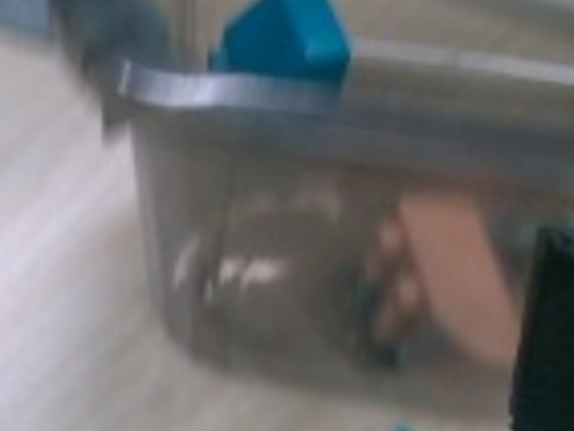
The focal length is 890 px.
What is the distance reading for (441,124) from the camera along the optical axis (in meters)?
0.133

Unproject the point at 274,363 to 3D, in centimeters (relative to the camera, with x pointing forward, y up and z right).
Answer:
(24.0, -4.0, -0.4)

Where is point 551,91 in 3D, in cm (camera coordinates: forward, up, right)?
(31.6, 4.1, 8.4)

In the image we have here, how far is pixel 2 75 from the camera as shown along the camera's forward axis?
11.43 inches

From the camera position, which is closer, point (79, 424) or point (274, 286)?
point (274, 286)

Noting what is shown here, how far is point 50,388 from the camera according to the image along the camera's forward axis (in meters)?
0.233

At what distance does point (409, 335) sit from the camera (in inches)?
8.42

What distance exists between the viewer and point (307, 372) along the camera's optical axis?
0.242 m

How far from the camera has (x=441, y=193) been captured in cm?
13.3

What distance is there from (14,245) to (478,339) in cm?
13.1

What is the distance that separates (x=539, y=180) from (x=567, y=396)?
42 mm

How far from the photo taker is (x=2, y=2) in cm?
15.8

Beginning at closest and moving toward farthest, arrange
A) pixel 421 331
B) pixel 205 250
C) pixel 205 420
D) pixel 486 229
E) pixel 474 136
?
pixel 474 136 < pixel 486 229 < pixel 205 250 < pixel 421 331 < pixel 205 420

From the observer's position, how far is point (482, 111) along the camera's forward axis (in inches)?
12.09

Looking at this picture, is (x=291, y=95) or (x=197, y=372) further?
(x=197, y=372)

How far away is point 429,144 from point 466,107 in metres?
0.182

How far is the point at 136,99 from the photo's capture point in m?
0.129

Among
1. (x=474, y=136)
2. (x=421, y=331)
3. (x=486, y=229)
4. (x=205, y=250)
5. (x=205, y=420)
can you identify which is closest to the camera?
(x=474, y=136)

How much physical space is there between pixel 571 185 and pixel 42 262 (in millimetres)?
166

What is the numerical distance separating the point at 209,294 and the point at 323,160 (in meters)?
0.082

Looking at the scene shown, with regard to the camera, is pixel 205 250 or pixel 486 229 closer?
pixel 486 229

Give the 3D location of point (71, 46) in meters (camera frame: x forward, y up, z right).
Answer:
(0.134, 0.026, -0.033)

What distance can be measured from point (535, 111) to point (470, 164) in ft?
0.625
